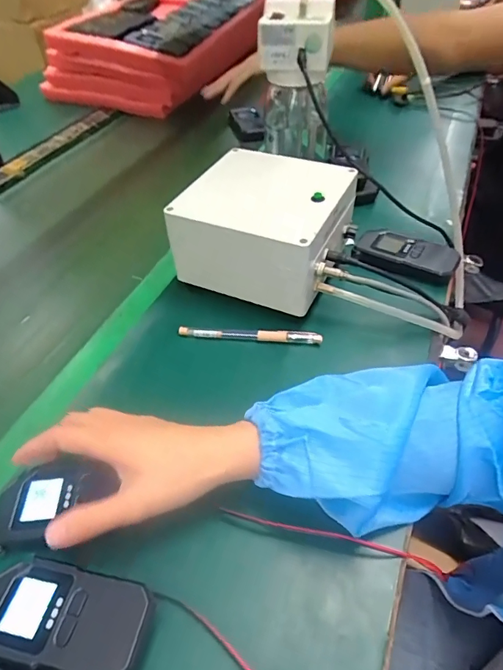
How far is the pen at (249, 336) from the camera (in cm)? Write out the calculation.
Opposite edges: (177, 331), (322, 339)
Physical size across the line of sight ≈ 15.3 cm
Size in pixels = sqrt((322 - 177)^2 + (339 - 331)^2) = 145 px
Focal length ≈ 440 px
Depth = focal length * physical size / size in pixels = 440 * 15.3 / 145 = 46.4 cm
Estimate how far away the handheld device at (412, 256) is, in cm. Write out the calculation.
Opposite edges: (355, 243), (456, 268)
Physical size across the line of sight ≈ 12.6 cm
Size in pixels = sqrt((456 - 355)^2 + (268 - 243)^2) = 104 px
Depth = focal length * physical size / size in pixels = 440 * 12.6 / 104 = 53.3 cm
